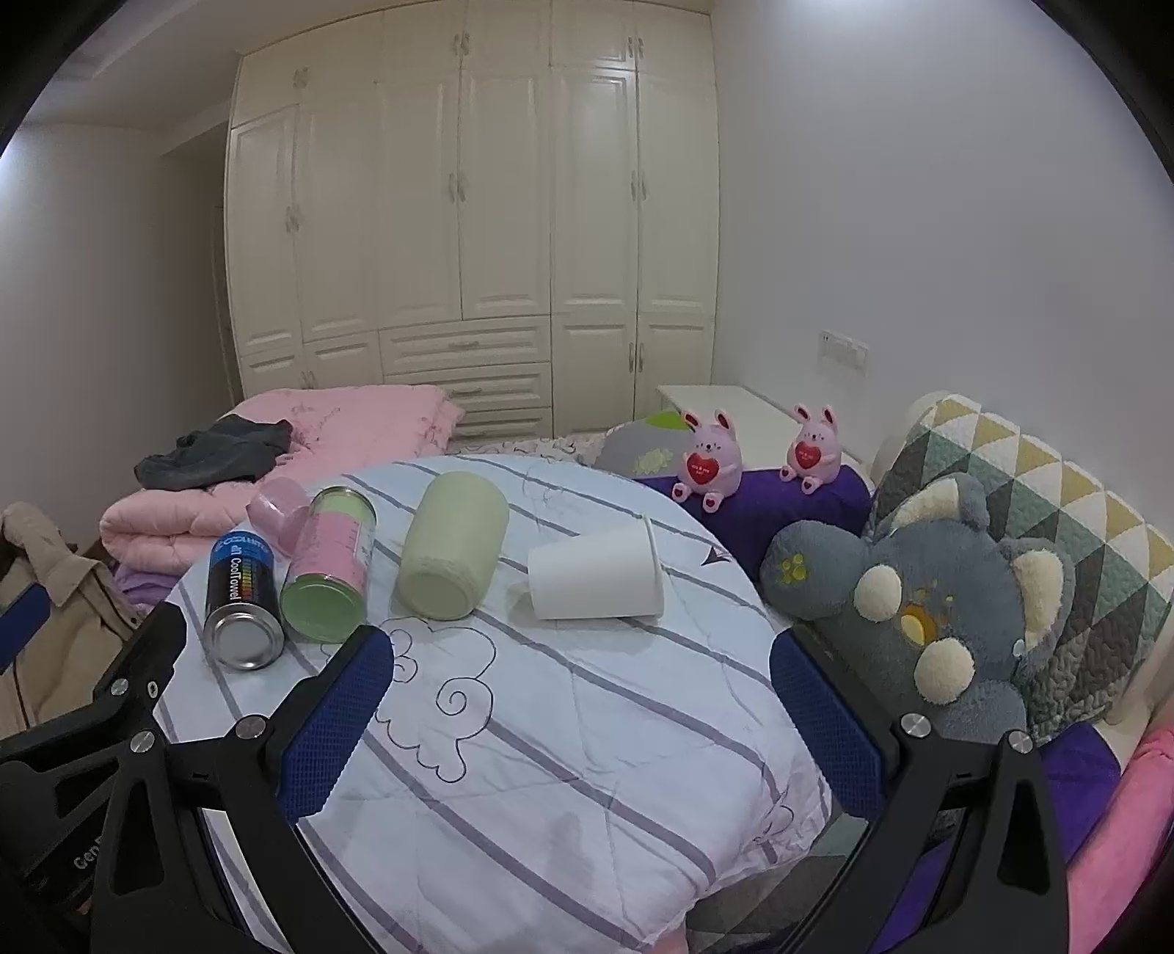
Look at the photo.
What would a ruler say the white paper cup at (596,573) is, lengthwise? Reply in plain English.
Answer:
Around 3.4 inches long.
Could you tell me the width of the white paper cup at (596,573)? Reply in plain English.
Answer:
I'd estimate 2.3 inches.
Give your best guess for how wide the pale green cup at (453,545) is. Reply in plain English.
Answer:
That'd be about 2.8 inches.
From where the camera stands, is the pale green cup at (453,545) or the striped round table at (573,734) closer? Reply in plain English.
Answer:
The striped round table.
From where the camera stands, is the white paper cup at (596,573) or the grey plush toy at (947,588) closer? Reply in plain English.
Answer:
The white paper cup is nearer.
